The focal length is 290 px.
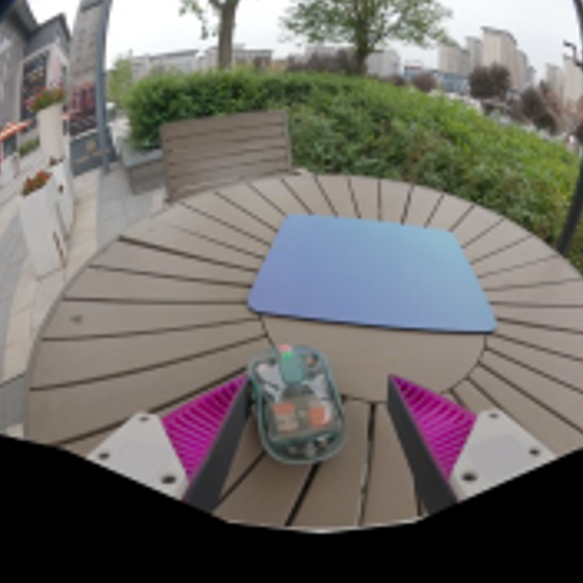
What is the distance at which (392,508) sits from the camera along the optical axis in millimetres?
138

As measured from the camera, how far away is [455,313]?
0.871ft

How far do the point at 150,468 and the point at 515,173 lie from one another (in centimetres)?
172.9

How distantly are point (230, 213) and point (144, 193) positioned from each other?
2.733 meters

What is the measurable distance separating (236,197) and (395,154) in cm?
173.8

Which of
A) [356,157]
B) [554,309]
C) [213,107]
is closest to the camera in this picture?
[554,309]

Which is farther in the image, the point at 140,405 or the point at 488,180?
the point at 488,180

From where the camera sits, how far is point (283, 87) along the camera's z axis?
2863 millimetres

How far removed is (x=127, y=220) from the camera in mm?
2145

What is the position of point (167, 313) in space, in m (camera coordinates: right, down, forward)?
(-0.128, 0.024, 0.279)

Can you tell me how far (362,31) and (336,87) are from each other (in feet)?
8.305

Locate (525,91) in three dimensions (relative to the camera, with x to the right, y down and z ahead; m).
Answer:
(4.168, -3.618, 2.890)

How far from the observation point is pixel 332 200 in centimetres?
49.0

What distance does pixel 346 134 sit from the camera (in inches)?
83.99

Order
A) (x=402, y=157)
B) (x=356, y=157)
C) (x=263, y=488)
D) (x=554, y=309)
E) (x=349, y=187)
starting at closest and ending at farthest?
(x=263, y=488), (x=554, y=309), (x=349, y=187), (x=402, y=157), (x=356, y=157)

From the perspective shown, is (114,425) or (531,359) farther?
(531,359)

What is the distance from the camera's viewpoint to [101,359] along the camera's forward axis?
0.227 metres

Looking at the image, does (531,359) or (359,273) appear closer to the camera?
(531,359)

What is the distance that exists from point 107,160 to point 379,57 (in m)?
5.120

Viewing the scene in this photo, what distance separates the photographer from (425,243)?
0.369m

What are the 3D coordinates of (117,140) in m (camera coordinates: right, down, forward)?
(-2.914, -2.332, 3.568)

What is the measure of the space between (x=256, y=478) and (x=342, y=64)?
19.579 ft

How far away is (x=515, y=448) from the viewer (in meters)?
0.063
